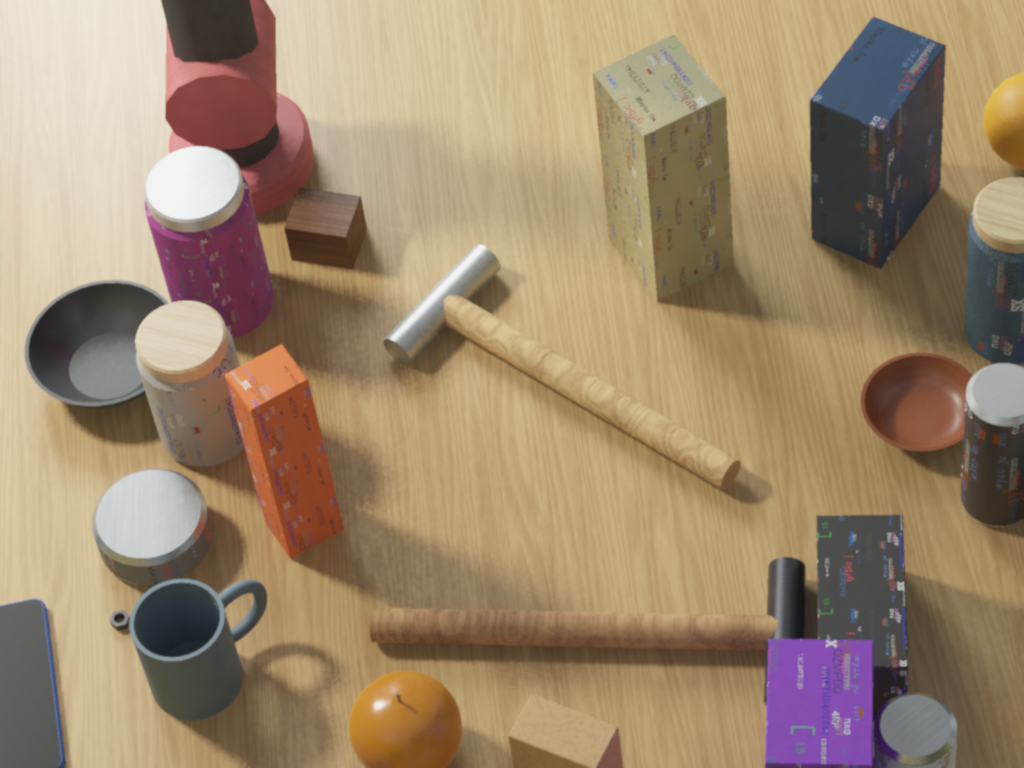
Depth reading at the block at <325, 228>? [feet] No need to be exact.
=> roughly 8 feet
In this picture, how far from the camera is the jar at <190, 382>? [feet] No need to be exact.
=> roughly 7 feet
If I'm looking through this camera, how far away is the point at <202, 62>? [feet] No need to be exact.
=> roughly 8 feet
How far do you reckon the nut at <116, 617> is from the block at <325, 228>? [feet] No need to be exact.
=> roughly 1 foot
